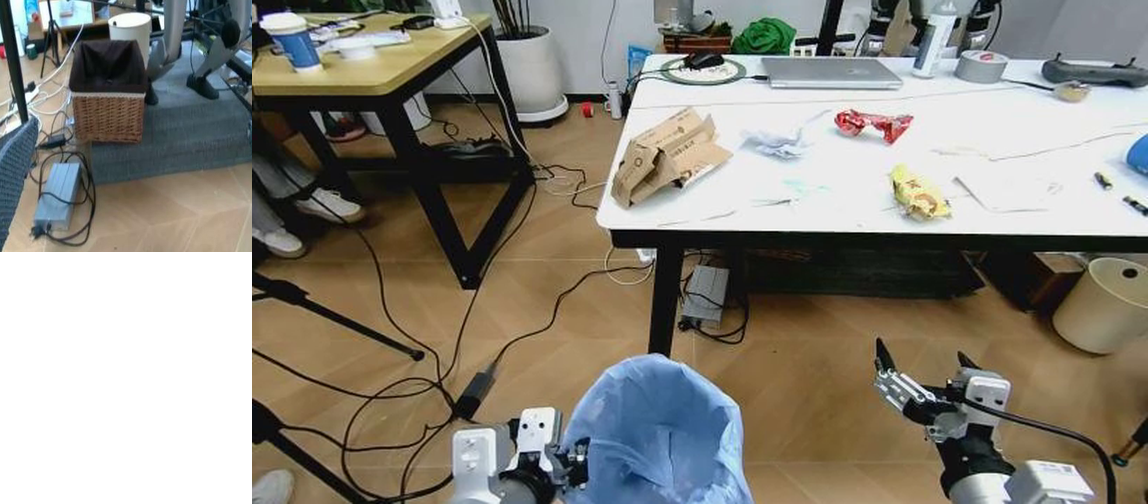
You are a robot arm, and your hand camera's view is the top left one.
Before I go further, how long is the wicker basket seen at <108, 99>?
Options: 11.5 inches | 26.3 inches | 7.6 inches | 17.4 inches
11.5 inches

